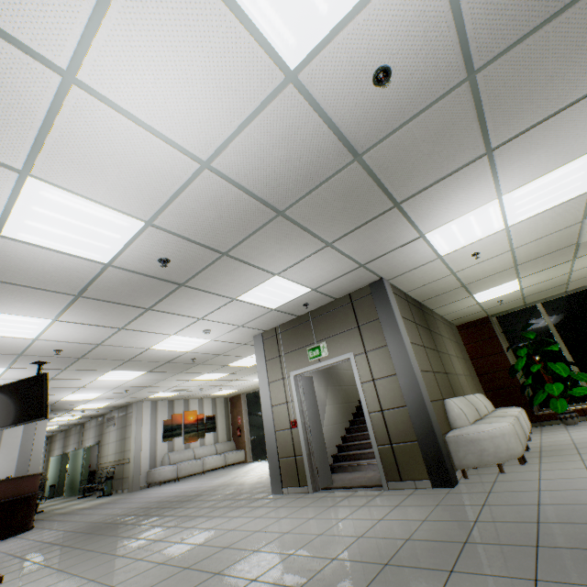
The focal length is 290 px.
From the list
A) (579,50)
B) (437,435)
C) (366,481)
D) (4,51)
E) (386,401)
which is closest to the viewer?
(4,51)

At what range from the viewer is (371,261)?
4.75 meters

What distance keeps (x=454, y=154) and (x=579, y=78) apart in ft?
3.26

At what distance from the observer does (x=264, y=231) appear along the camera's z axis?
11.7ft

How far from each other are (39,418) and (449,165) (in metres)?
7.74

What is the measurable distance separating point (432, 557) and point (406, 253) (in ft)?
12.1

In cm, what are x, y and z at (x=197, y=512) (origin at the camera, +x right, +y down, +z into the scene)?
(-180, 411, 551)

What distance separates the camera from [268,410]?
250 inches

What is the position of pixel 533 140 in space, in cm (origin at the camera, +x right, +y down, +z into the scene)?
(244, -155, 298)

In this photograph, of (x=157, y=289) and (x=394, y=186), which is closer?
(x=394, y=186)

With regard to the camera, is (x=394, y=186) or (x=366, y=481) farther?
(x=366, y=481)

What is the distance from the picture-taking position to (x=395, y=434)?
183 inches

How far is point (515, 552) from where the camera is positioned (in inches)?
84.7

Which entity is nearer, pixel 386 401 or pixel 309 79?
pixel 309 79

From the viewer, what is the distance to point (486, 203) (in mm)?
3846

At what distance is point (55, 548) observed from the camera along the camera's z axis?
189 inches

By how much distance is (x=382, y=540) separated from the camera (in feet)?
9.11

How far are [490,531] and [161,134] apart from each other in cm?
429

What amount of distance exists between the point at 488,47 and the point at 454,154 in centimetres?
97

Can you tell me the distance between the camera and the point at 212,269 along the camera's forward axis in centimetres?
412

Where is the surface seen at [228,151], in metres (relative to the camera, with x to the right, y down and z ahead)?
(-0.55, -1.21, 2.50)

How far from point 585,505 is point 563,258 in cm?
517

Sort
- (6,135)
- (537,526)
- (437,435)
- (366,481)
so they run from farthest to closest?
(366,481) → (437,435) → (537,526) → (6,135)
